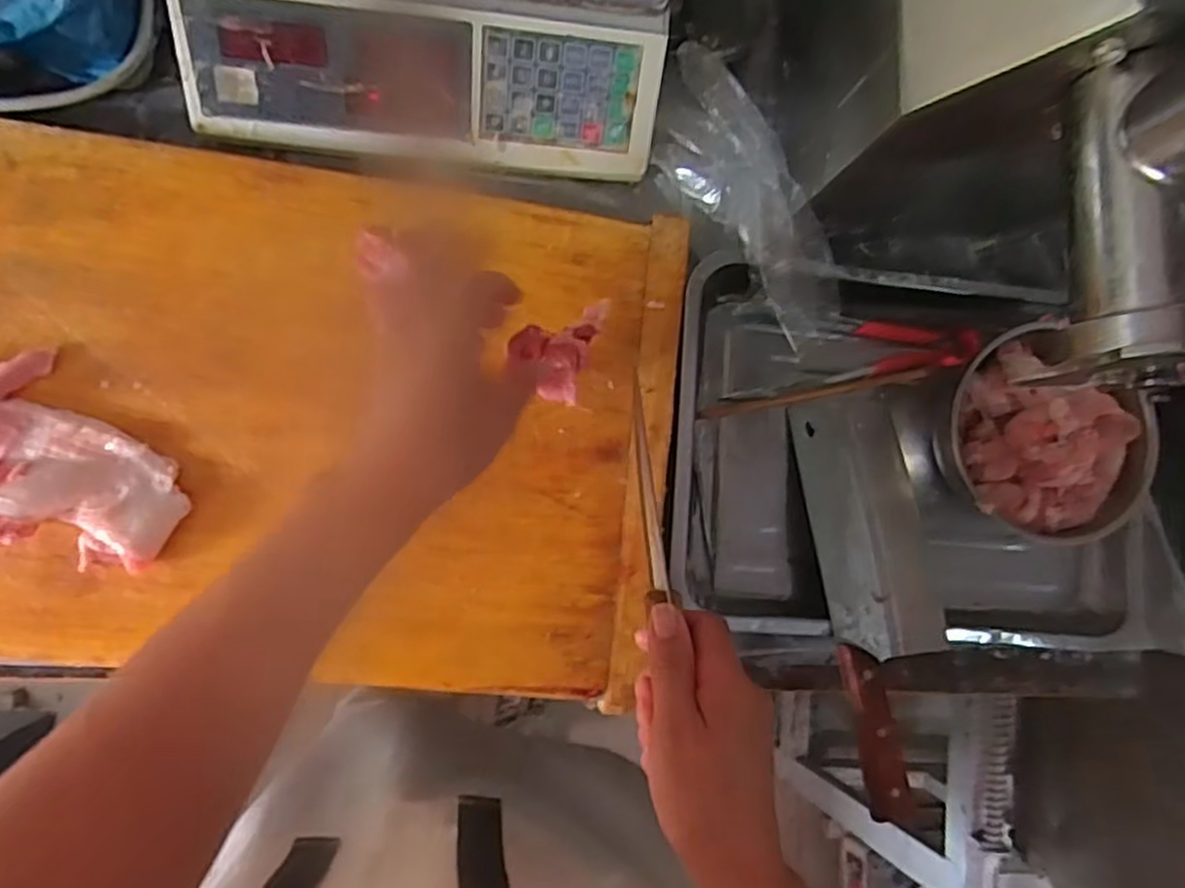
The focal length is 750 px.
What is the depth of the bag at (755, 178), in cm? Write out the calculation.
Endpoints: (666, 77), (839, 311)
Real size ≈ 22.2 cm
Size in pixels = √((839 − 666)² + (311 − 77)²) = 291 px
Distance from the camera = focal length × real size ÷ size in pixels = 750 × 22.2 ÷ 291 = 57.2 cm
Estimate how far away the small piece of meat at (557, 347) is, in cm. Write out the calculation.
Endpoints: (603, 300), (566, 405)
Real size ≈ 7.3 cm
Size in pixels = √((603 − 566)² + (405 − 300)²) = 111 px
Distance from the camera = focal length × real size ÷ size in pixels = 750 × 7.3 ÷ 111 = 49.3 cm
